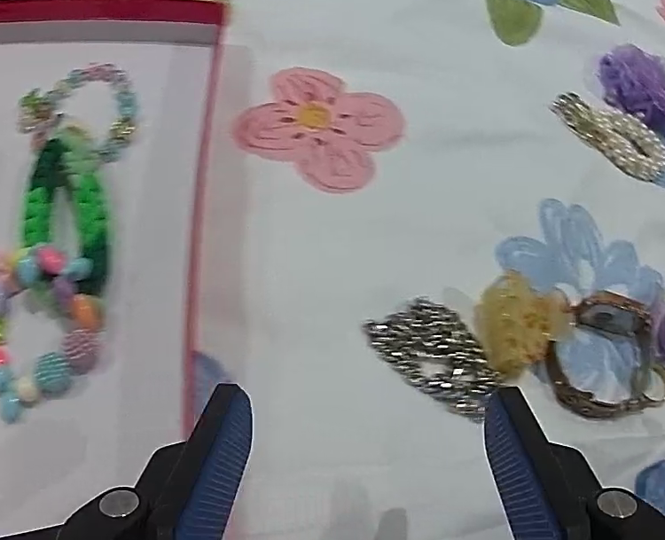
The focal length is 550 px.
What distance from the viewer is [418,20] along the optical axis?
315 mm

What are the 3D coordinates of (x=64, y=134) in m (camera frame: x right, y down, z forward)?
(-0.116, -0.057, 0.211)

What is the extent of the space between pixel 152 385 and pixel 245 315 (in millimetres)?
45

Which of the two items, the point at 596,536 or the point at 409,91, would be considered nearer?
the point at 596,536

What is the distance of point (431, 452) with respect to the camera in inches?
7.73

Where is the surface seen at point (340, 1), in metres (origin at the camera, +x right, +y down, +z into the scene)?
(0.003, -0.164, 0.308)

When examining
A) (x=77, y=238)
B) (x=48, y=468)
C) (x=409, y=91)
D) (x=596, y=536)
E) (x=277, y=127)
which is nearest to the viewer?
(x=596, y=536)

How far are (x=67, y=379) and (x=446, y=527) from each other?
0.145m

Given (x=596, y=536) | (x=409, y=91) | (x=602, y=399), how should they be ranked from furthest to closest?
(x=409, y=91) > (x=602, y=399) > (x=596, y=536)

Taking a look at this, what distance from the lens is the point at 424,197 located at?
257 millimetres

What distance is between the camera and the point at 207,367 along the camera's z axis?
0.194 meters

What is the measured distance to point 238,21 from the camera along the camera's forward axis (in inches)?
11.24

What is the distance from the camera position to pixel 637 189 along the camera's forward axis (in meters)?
0.300

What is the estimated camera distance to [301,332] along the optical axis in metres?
0.210

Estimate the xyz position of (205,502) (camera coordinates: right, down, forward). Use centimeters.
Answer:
(-2.2, 4.0, 8.7)

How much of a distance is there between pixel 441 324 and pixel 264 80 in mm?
153

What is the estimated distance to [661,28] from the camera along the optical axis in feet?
1.443

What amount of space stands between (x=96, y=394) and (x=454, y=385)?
0.138 meters

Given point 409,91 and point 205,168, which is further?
point 409,91

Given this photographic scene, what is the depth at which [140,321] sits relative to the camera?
19.7cm

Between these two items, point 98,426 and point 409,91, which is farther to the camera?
point 409,91

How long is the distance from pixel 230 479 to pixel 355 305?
4.94 inches

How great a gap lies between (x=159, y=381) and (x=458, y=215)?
15.5cm
